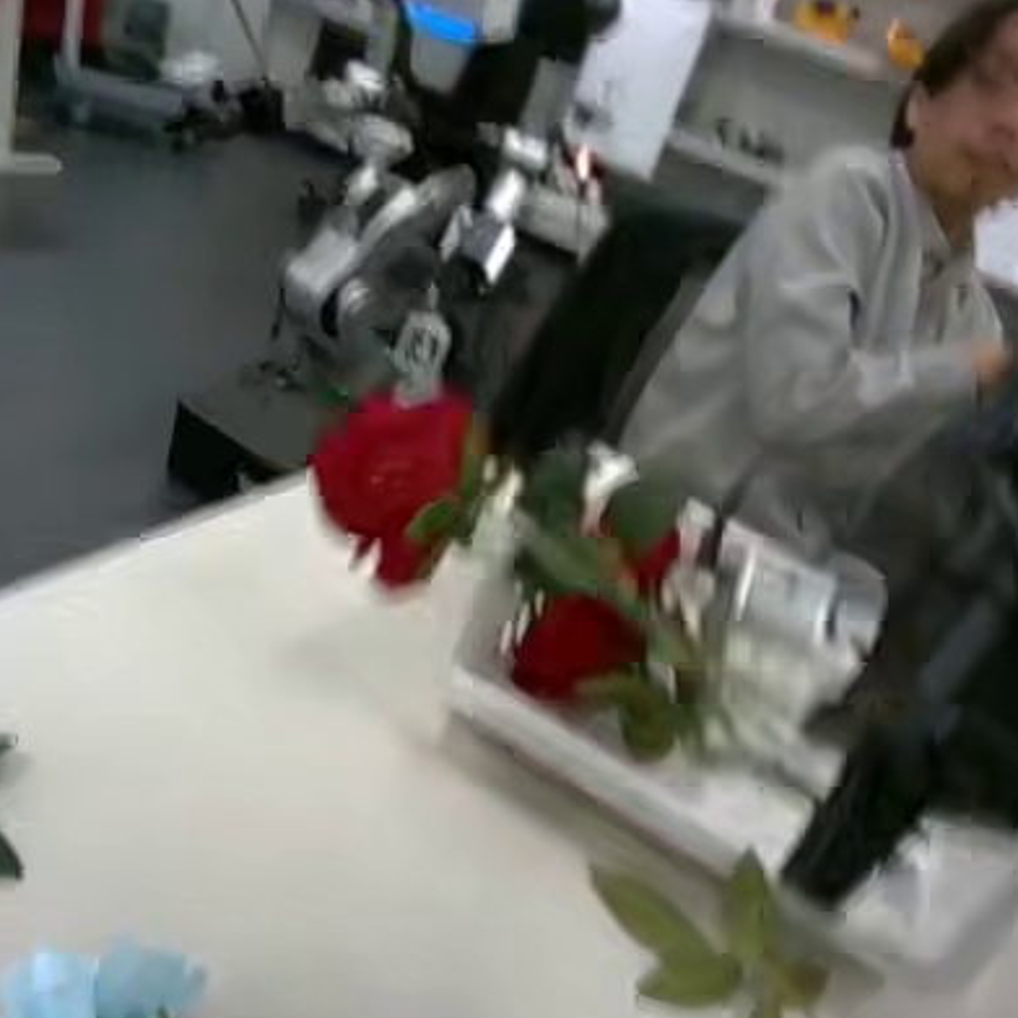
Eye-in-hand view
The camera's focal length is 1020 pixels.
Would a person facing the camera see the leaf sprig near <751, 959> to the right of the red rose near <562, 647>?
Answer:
no
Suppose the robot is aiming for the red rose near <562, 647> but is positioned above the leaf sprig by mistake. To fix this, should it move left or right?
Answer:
left
